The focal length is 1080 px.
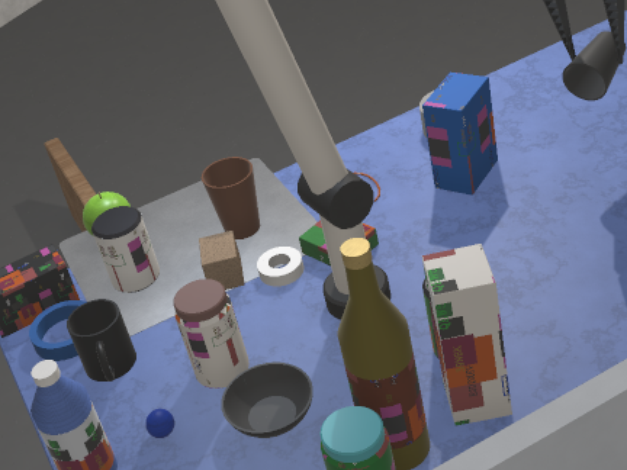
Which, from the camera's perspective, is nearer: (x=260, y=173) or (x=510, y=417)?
(x=510, y=417)

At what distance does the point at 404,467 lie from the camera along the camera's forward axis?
1248 mm

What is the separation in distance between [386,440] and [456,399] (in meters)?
0.14

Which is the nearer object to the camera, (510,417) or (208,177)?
(510,417)

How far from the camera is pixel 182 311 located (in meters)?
1.33

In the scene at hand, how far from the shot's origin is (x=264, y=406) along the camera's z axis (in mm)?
1363

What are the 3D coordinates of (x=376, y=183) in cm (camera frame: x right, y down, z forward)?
(9.8, -8.0, 168.6)

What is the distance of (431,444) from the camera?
127.5 cm

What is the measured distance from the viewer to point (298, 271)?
1543 mm

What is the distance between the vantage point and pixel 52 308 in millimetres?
1558

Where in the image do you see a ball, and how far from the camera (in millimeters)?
[160,424], 1336 millimeters

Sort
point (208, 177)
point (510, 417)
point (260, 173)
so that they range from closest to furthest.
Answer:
1. point (510, 417)
2. point (208, 177)
3. point (260, 173)

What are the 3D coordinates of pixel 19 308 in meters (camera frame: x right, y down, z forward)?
(-0.422, 0.105, 1.555)

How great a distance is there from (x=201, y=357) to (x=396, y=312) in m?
0.32

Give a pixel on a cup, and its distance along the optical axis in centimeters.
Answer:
(592, 68), 149.3 centimeters

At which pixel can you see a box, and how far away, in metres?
(26, 289), 1.546 metres

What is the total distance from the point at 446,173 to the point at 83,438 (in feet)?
2.20

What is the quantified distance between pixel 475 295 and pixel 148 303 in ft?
1.87

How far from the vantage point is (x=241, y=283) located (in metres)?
1.55

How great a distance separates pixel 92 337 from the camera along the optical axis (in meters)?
1.41
